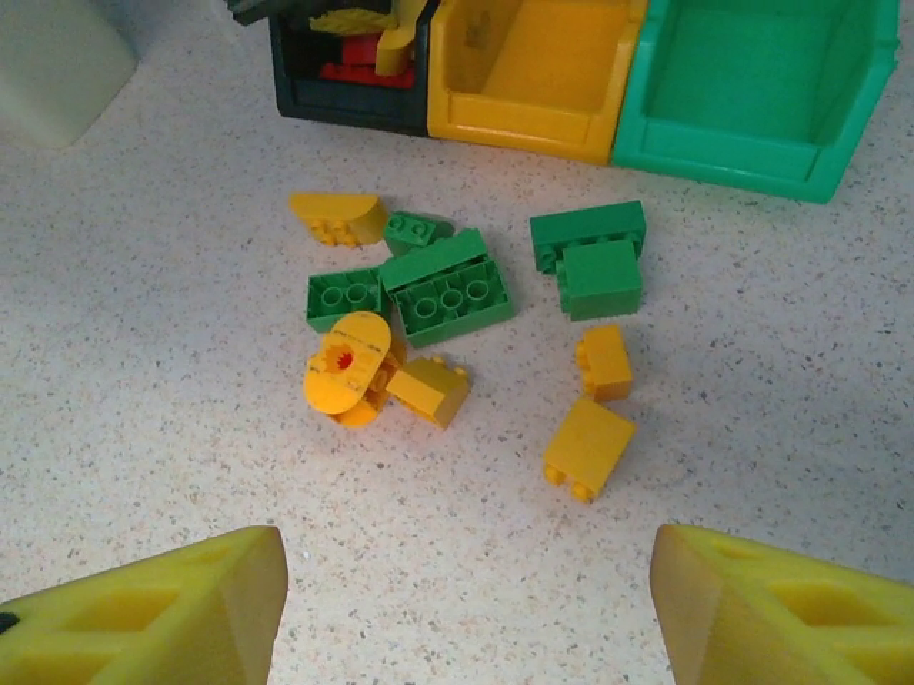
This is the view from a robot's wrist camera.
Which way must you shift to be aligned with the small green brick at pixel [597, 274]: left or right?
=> right
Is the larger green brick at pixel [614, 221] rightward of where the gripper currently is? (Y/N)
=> Y
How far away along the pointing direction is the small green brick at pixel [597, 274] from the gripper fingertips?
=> 22.3cm
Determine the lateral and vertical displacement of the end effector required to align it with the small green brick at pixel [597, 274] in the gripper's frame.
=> 7.3cm to the right, then 2.6cm down
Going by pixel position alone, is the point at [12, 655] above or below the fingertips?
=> below
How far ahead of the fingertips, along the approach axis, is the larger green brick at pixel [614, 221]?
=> 24.6cm
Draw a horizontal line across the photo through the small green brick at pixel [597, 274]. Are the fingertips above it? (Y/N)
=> N
